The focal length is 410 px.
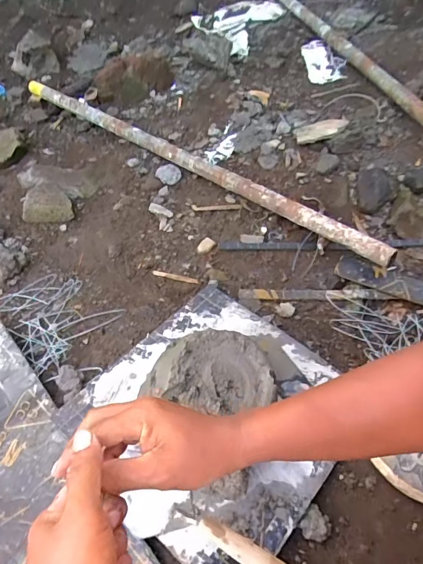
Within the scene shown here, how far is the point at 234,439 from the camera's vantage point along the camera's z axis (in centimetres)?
35.3

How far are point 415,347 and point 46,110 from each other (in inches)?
64.51

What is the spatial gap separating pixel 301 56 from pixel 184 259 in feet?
3.909

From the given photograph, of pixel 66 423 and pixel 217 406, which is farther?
pixel 66 423

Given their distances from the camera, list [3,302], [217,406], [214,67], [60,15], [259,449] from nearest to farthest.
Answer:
[259,449], [217,406], [3,302], [214,67], [60,15]

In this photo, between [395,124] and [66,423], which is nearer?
[66,423]

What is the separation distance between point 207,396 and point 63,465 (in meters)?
0.348

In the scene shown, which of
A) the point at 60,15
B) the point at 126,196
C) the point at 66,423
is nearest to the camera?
the point at 66,423

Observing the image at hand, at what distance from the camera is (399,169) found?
1289 mm

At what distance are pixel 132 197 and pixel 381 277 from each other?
0.709 m

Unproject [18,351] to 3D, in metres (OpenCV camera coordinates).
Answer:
(-0.403, 0.145, 0.861)

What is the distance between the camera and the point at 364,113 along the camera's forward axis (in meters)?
1.430

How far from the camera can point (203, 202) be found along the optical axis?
117.7cm

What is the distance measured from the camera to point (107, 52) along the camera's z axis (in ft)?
6.005

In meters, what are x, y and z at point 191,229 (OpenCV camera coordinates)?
(-0.054, -0.141, 1.105)

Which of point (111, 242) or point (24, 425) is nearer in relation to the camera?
point (24, 425)

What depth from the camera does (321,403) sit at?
376mm

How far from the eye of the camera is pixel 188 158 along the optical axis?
3.922ft

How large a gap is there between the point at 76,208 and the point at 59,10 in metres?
1.343

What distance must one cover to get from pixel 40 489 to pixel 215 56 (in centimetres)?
148.3

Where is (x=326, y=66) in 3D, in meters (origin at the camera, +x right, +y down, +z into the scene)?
(0.461, -0.867, 1.658)

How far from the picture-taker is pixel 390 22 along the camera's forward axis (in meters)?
2.010

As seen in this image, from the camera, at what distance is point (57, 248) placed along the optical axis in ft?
3.500
